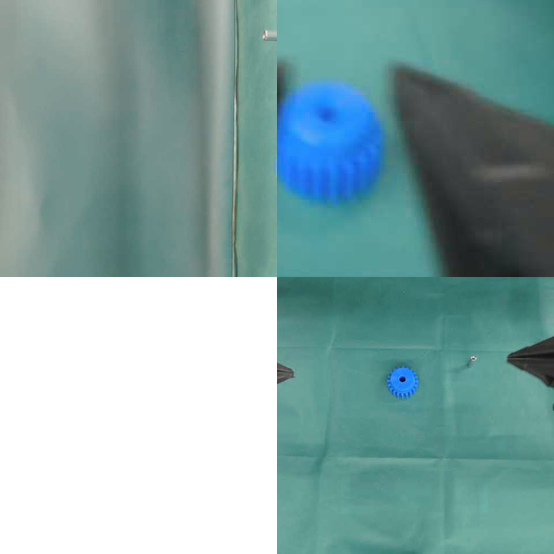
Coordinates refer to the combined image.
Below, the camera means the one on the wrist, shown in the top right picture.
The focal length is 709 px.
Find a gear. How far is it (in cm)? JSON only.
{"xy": [325, 142], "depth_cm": 39.0}
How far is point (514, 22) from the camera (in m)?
0.55
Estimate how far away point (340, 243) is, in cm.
39.0
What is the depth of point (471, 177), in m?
0.12
